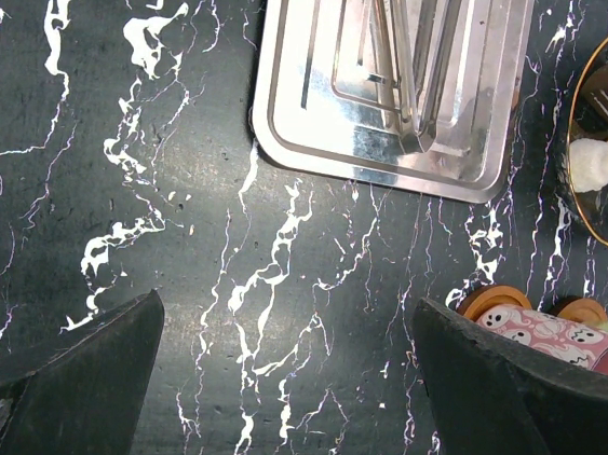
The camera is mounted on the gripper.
Q: lateral offset of the pink ghost-patterned cup at pixel x=598, y=350 from the gripper fingers?
(A) 22 cm to the right
(B) 22 cm to the left
A: A
Q: Determine the axial distance between the fingertips and the pink ghost-patterned cup at pixel x=598, y=350.
(A) 6 cm
(B) 3 cm
(C) 2 cm
(D) 10 cm
A: A
